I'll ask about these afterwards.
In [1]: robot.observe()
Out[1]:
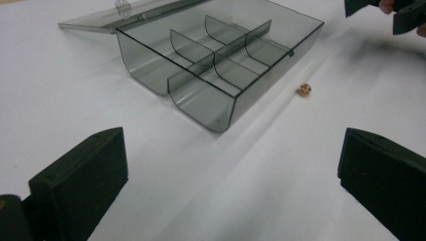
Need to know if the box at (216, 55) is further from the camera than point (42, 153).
yes
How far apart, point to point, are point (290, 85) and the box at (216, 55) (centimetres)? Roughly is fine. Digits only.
9
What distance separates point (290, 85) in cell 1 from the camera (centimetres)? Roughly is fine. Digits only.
23
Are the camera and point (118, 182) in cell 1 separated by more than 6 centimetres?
yes
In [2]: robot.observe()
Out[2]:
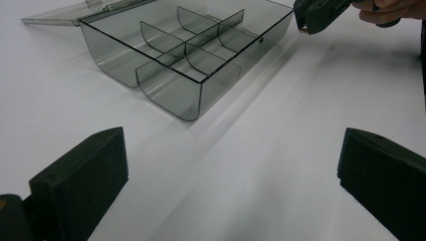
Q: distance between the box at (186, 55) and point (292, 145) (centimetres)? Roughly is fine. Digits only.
13
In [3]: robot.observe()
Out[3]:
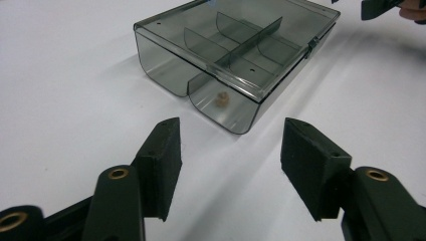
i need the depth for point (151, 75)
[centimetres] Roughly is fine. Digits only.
21
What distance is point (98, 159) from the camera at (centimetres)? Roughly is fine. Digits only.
15
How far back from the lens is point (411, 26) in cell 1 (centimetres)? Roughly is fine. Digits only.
26
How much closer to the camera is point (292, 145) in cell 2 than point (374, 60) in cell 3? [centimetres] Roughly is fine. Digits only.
12
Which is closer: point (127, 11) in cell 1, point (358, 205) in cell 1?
point (358, 205) in cell 1
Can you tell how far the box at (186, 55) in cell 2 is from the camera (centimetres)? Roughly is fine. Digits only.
21
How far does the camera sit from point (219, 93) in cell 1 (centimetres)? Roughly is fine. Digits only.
14
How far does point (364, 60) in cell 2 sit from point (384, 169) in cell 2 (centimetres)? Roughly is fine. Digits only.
28
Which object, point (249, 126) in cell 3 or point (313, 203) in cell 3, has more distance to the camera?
point (249, 126) in cell 3
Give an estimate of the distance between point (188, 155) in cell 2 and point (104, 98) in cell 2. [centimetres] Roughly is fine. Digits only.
9
